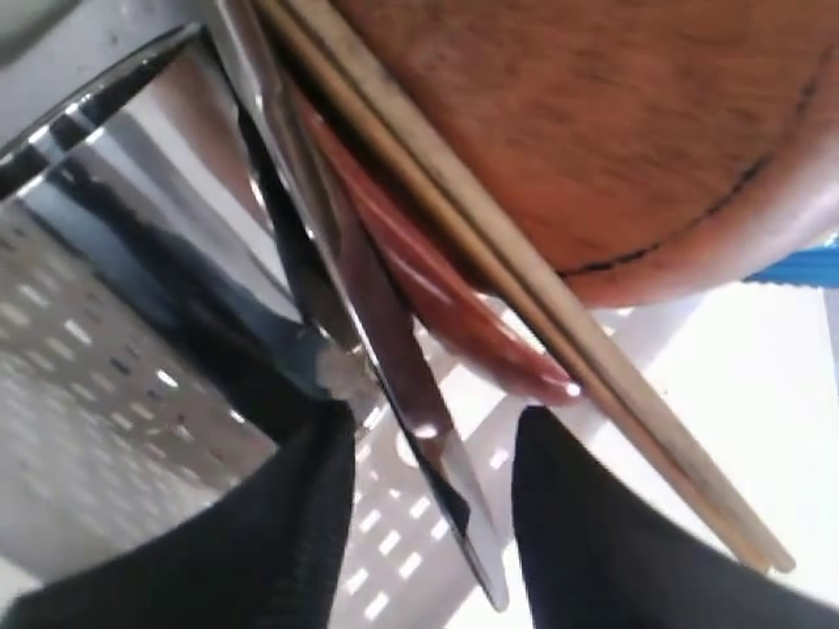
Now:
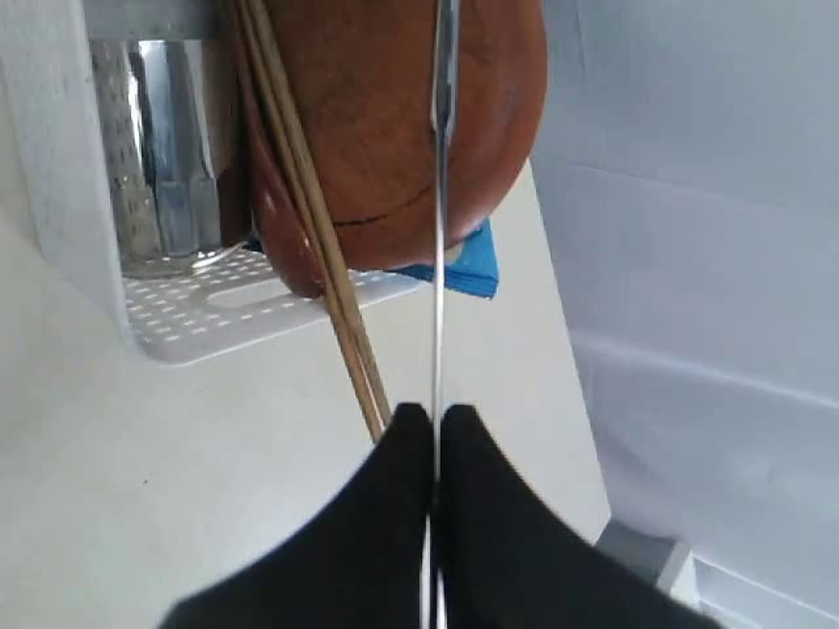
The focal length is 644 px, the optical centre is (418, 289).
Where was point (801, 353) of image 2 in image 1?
out of view
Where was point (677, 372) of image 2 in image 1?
out of view
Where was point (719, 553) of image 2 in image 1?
out of view
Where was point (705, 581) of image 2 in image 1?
out of view
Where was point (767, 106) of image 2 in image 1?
out of view
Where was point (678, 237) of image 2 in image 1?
out of view
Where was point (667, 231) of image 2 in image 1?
out of view
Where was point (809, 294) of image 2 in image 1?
out of view
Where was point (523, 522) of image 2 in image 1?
on the gripper
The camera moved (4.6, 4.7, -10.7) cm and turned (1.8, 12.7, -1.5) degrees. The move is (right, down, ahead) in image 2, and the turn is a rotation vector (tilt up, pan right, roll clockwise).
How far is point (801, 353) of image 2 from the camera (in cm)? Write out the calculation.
Match in image 1: out of view, so can't triangulate
Depth ≈ 65.2 cm
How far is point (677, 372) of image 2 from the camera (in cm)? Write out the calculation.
Match in image 1: out of view, so can't triangulate
Depth ≈ 75.6 cm
